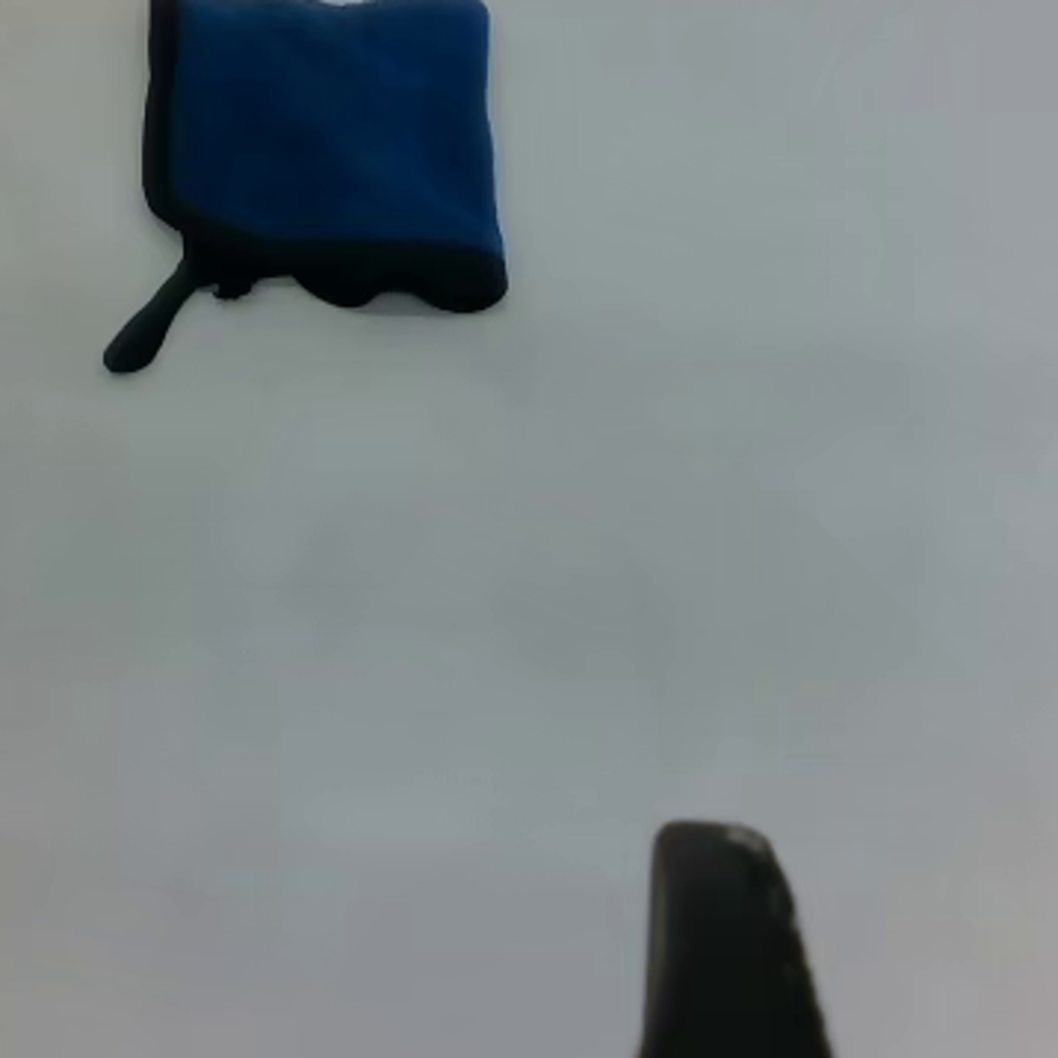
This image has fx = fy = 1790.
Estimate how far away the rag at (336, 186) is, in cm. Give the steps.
Actual size ≈ 11.2 cm
Opposite edges: (142, 180), (494, 191)
Size in pixels = sqrt((494 - 142)^2 + (191 - 180)^2) = 352 px
Depth = focal length * actual size / size in pixels = 1790 * 11.2 / 352 = 57.0 cm
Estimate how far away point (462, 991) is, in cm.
46.9
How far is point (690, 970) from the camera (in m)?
0.102
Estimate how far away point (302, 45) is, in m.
0.591
